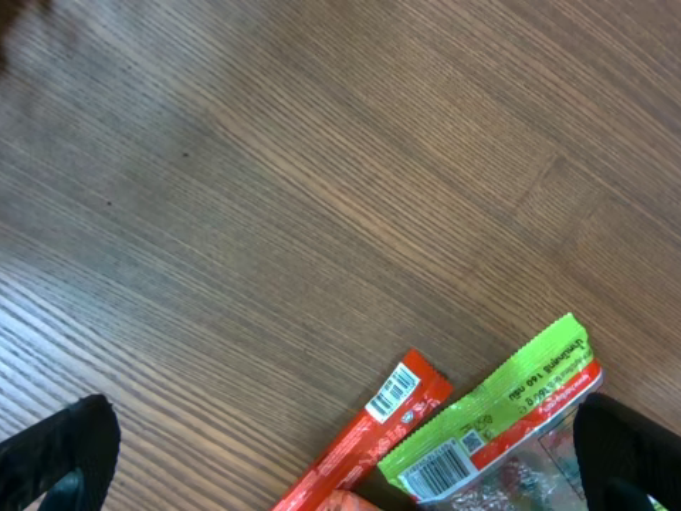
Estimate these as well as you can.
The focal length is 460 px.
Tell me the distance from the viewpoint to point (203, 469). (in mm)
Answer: About 259 millimeters
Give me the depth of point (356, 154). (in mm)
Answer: About 243 millimeters
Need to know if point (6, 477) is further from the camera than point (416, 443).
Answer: No
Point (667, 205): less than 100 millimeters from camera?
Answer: No
